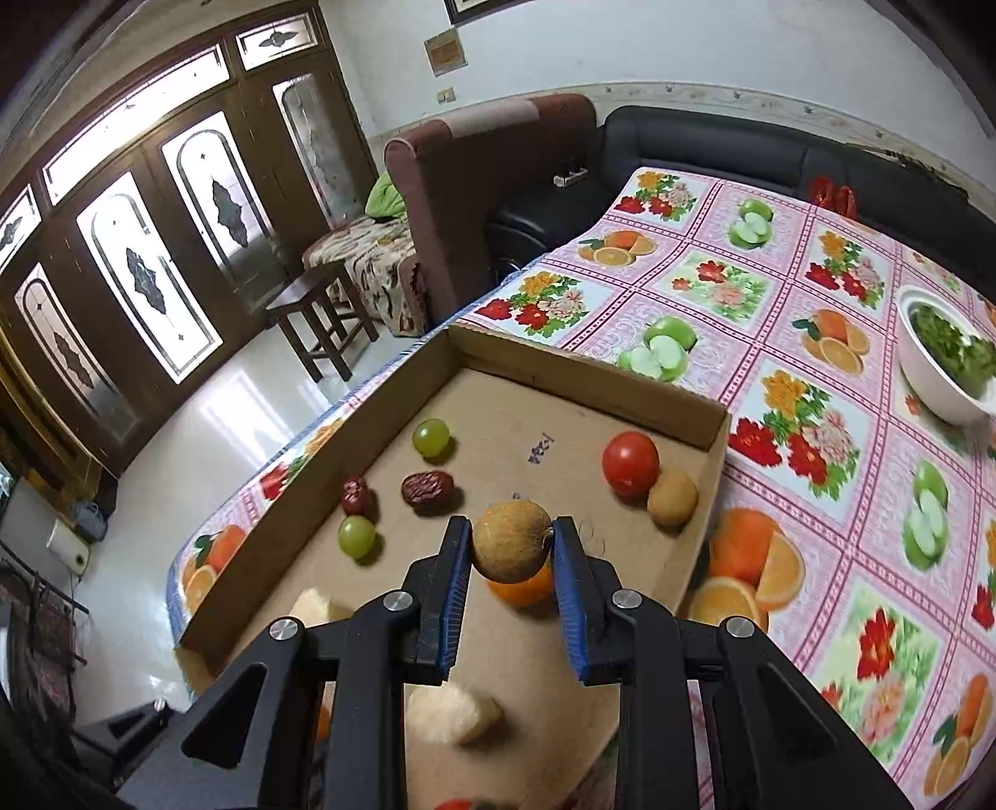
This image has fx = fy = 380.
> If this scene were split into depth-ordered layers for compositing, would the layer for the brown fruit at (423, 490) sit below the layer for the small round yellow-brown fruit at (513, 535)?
yes
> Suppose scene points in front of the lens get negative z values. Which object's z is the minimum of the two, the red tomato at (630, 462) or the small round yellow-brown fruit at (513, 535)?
the red tomato
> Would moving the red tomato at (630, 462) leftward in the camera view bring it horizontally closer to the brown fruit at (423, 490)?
yes
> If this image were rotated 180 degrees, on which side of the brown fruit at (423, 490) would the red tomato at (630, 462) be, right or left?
left
